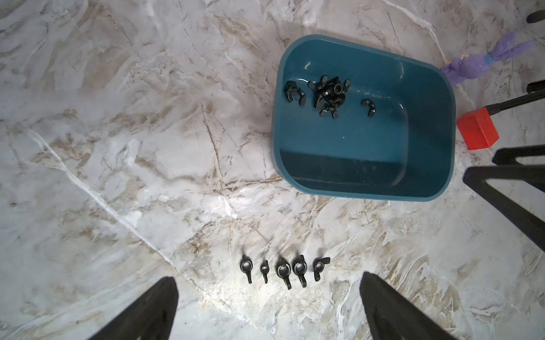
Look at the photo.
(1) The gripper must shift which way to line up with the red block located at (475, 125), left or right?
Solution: right
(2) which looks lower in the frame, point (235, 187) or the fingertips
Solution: the fingertips
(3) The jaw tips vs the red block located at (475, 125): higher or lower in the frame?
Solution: lower
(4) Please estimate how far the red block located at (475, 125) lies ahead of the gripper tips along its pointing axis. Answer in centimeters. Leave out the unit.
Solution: 25.2
